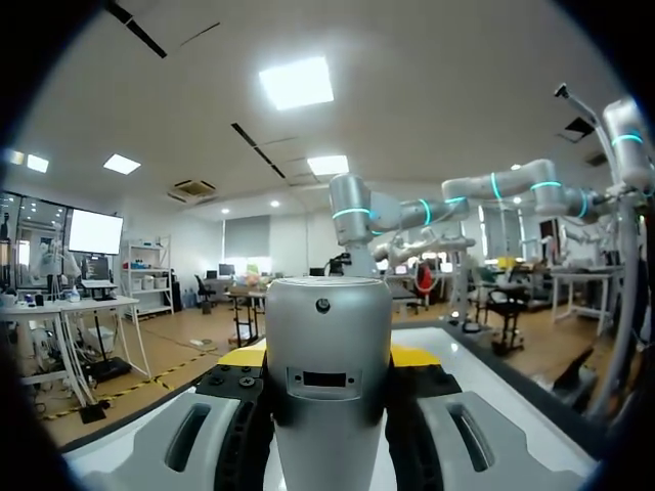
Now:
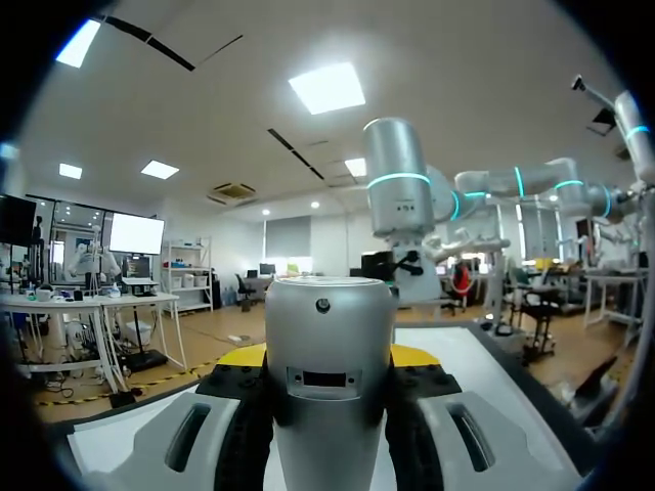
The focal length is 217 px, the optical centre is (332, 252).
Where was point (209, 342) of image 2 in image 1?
[171, 347]
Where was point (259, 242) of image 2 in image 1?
[218, 242]
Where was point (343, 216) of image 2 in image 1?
[303, 215]
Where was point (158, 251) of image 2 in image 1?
[117, 251]
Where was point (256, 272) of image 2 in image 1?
[215, 273]
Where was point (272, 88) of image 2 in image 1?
[241, 81]
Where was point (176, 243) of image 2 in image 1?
[136, 243]
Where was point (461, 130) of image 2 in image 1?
[428, 131]
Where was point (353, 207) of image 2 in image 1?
[313, 206]
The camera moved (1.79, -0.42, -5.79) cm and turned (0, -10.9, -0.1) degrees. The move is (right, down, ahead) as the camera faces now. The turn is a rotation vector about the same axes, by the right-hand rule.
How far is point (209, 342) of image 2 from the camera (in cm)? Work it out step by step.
Same point in image 1: (171, 347)
Lens distortion: too large to triangulate
Depth ≈ 239.3 cm
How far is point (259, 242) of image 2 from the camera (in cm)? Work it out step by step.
Same point in image 1: (218, 242)
Lens distortion: too large to triangulate
Depth ≈ 642.1 cm
